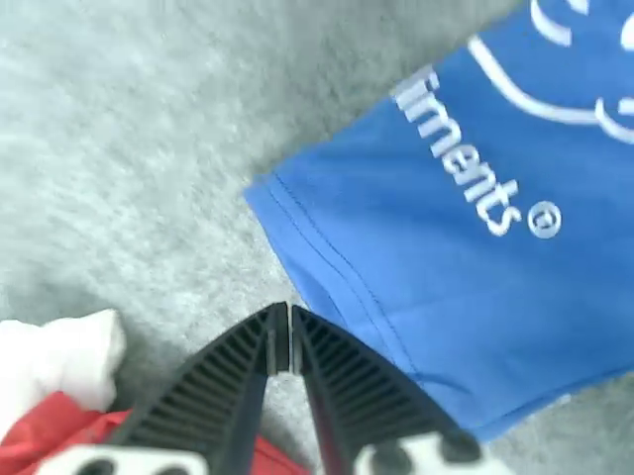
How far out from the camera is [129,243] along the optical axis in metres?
0.222

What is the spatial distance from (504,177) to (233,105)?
0.123 metres

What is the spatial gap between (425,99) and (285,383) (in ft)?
0.491

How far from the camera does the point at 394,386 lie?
93mm

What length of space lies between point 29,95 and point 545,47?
0.229 m

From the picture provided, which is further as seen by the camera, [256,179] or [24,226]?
[24,226]

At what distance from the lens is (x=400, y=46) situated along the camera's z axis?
0.610ft

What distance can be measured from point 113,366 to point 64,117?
125 millimetres

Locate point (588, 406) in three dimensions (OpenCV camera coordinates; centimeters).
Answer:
(12.7, 7.8, 20.8)

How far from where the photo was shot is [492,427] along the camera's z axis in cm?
21.6

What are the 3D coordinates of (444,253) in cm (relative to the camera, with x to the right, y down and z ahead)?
(5.8, 0.7, 20.2)

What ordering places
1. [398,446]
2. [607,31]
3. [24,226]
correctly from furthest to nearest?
[24,226]
[607,31]
[398,446]

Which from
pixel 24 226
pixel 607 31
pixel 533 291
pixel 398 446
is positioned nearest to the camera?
pixel 398 446

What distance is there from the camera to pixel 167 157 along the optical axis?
210 mm

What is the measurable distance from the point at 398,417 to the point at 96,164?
0.190 metres

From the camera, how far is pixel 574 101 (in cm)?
18.1

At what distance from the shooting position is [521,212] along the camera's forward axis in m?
0.194

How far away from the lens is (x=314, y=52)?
191 millimetres

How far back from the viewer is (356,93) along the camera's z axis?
0.632 ft

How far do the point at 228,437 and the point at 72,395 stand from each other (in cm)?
16.4

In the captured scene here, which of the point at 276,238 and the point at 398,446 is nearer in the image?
the point at 398,446

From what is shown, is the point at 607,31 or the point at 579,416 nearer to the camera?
the point at 607,31

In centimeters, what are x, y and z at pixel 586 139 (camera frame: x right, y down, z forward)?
(11.1, -4.1, 18.4)
